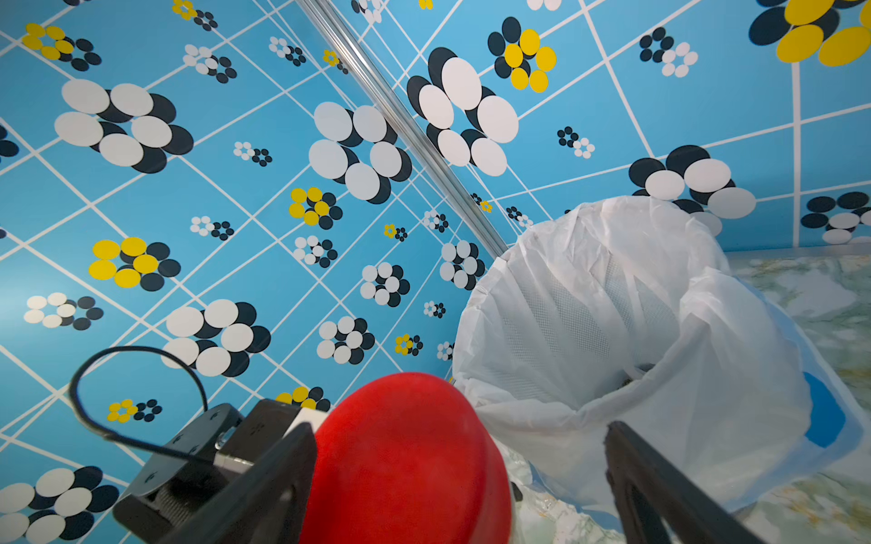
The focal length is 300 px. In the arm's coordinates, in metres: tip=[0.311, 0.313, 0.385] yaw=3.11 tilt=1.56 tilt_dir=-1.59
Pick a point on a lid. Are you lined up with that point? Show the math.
Lid: at (410, 462)
Spot straight below the gripper: (454, 439)
Gap right in the picture ≈ -0.011 m
Gap up in the picture ≈ -0.006 m
Picture right, in the arm's axes = (cos(yaw), sin(yaw)) = (cos(3.11), sin(3.11)) = (-1.000, 0.032)
Picture up, in the arm's axes = (-sin(yaw), cos(yaw)) = (-0.032, -1.000)
Move = gap right × picture right + gap up × picture up = -0.011 × (-1.000, 0.032) + (-0.006) × (-0.032, -1.000) = (0.011, 0.006) m
Goal = tip + move = (0.311, 0.313) + (0.011, 0.006) = (0.322, 0.319) m
Distance to move = √(0.011² + 0.006²) = 0.013 m
Lined up (within 0.02 m)? 0.013 < 0.02, so yes
